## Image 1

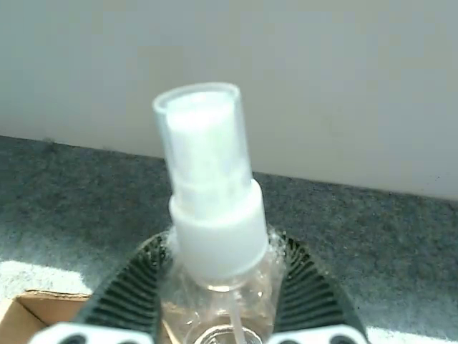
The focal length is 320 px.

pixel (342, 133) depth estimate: 24.6 cm
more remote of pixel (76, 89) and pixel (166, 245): Pixel (76, 89)
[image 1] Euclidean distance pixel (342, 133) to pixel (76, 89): 21.3 cm
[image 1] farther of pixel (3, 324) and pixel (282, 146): Pixel (282, 146)
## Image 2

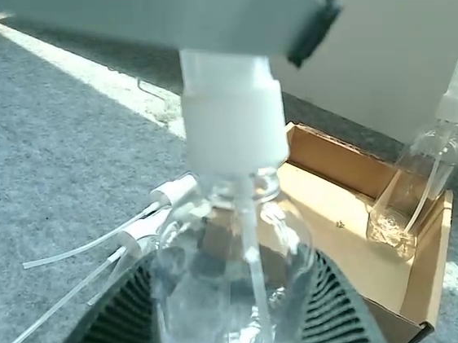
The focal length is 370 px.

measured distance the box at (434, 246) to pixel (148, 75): 37.6 cm
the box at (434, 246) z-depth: 25.5 cm
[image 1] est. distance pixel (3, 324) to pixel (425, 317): 24.5 cm
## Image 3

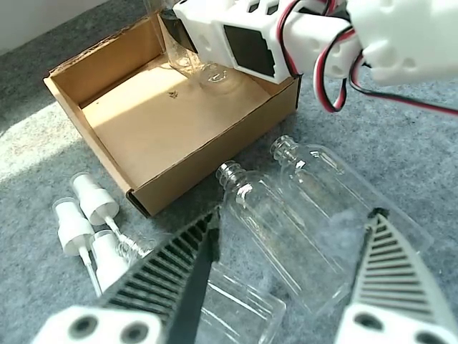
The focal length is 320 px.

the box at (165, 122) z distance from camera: 28.4 cm
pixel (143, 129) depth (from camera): 28.3 cm
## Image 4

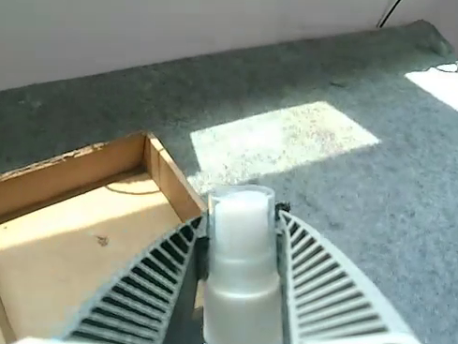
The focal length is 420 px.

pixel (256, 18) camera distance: 50.9 cm
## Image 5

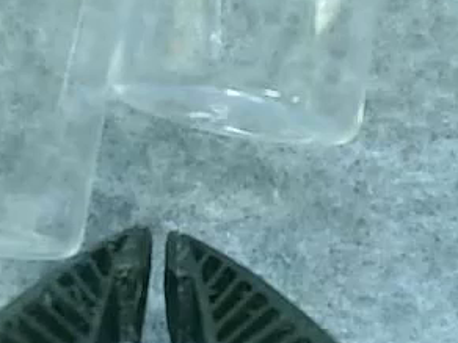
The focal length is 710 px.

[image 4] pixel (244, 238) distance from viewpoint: 11.7 cm
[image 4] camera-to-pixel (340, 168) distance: 42.3 cm
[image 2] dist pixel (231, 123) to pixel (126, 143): 28.8 cm
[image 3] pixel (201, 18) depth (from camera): 19.1 cm
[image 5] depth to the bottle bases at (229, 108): 13.7 cm
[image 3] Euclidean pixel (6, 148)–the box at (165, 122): 15.0 cm
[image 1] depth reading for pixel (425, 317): 20.7 cm
